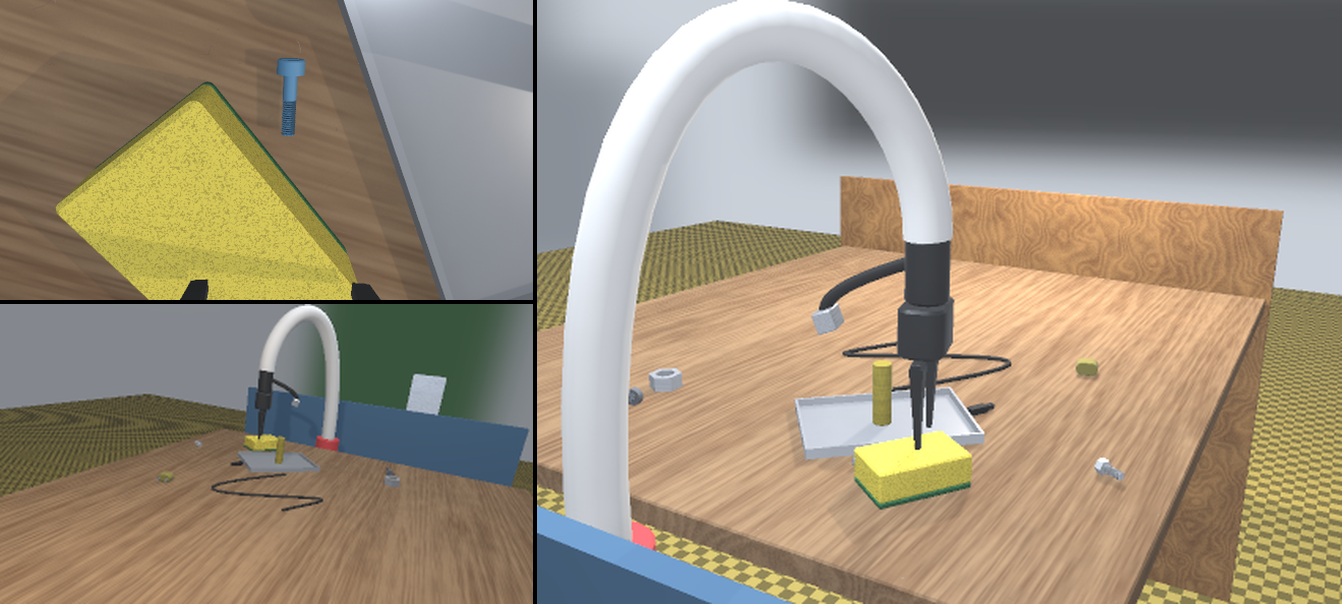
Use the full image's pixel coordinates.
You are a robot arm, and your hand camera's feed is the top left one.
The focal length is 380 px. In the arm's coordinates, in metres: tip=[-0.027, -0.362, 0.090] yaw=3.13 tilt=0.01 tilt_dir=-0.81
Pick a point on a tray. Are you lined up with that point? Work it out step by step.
Tray: pixel (478, 122)
Going straight down, the gripper lands at: (279, 277)
Offset right in the image ≈ 0.085 m
Offset up in the image ≈ 0.055 m
Image right, in the arm's axes = (cos(yaw), sin(yaw)) = (cos(3.13), sin(3.13)) = (-1.000, 0.012)
Image up, in the arm's axes = (-sin(yaw), cos(yaw)) = (-0.012, -1.000)
Move = offset right × image right + offset up × image up = 0.085 × (-1.000, 0.012) + 0.055 × (-0.012, -1.000) = (-0.086, -0.054) m
Target = tip + move = (-0.027, -0.362) + (-0.086, -0.054) = (-0.113, -0.416) m
Distance to move = √((-0.086)² + (-0.054)²) = 0.102 m
Lined up (within 0.02 m)? 0.102 ≥ 0.02, so no
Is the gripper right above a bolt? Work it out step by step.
Bolt: pixel (289, 90)
Going straight down, the gripper lands at: (279, 277)
Offset right in the image ≈ 0.002 m
Offset up in the image ≈ 0.068 m
Image right, in the arm's axes = (cos(yaw), sin(yaw)) = (cos(3.13), sin(3.13)) = (-1.000, 0.012)
Image up, in the arm's axes = (-sin(yaw), cos(yaw)) = (-0.012, -1.000)
Move = offset right × image right + offset up × image up = 0.002 × (-1.000, 0.012) + 0.068 × (-0.012, -1.000) = (-0.003, -0.068) m
Target = tip + move = (-0.027, -0.362) + (-0.003, -0.068) = (-0.030, -0.430) m
Distance to move = √((-0.003)² + (-0.068)²) = 0.068 m
Lined up (within 0.02 m)? 0.068 ≥ 0.02, so no
